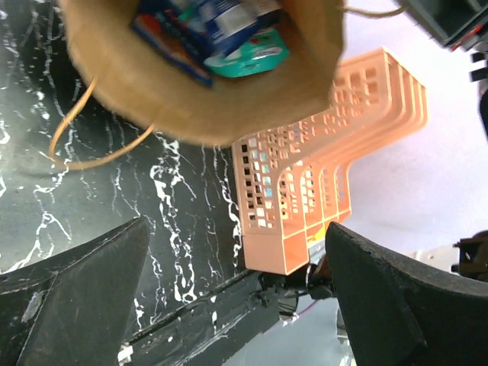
Q: Along the line the hand is pointing, how far ahead of the fingertips does the bag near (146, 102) lie? Report lengths in mm.
A: 184 mm
Q: Along the approach axis only, how far from the fingertips to the blue snack packet near (231, 23)? Report lengths in mm.
A: 296 mm
Q: Looking at the image, is the bag situated on the gripper's left or right?
A: Left
Q: What side-to-side motion aligns the claw with the blue snack packet near (231, 23)? Report lengths in mm.
A: 9 mm to the left
